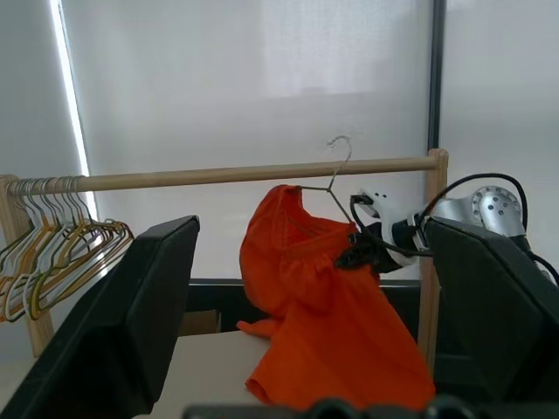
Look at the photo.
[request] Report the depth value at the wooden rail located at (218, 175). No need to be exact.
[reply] 65 cm
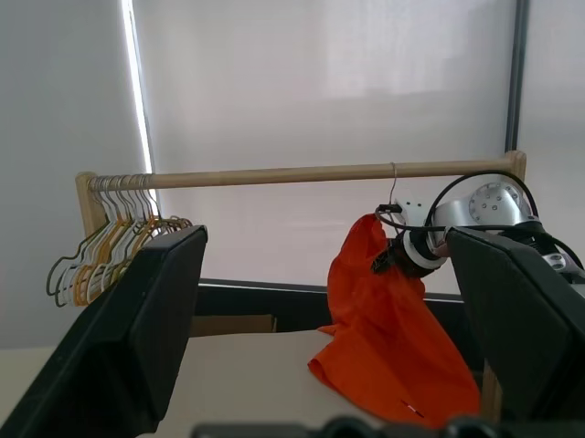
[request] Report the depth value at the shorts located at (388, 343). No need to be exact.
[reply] 61 cm
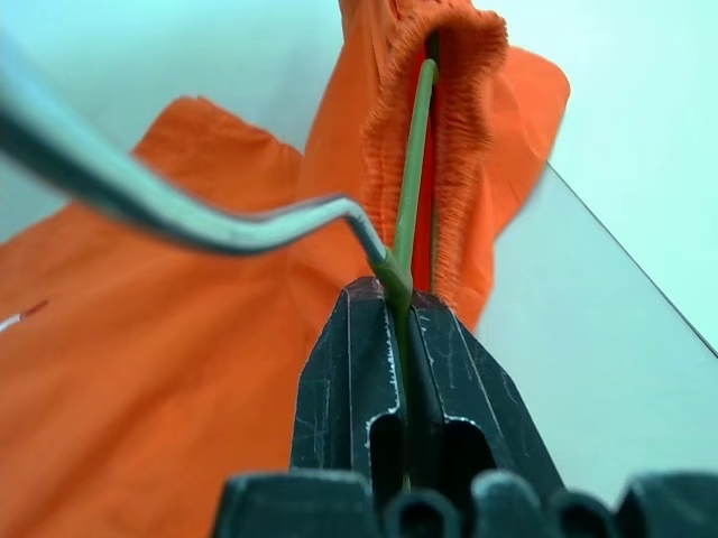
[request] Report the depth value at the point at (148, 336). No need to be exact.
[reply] 22 cm
